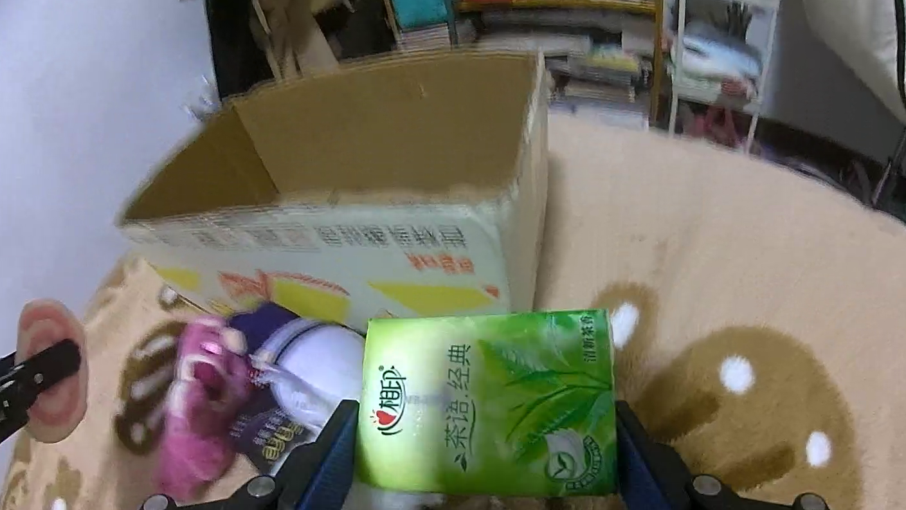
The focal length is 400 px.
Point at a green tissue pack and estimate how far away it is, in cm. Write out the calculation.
Position in the image: (489, 404)
Endpoints: (486, 314), (486, 494)
Size in the image = 494 - 314 = 180 px
Real size ≈ 4.8 cm
Distance from the camera = focal length · real size / size in the image = 400 · 4.8 / 180 = 10.7 cm
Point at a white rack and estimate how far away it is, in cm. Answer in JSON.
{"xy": [724, 44], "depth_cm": 58.5}
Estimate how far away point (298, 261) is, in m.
0.163
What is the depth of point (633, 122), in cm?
88.3
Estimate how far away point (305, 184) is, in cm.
31.2
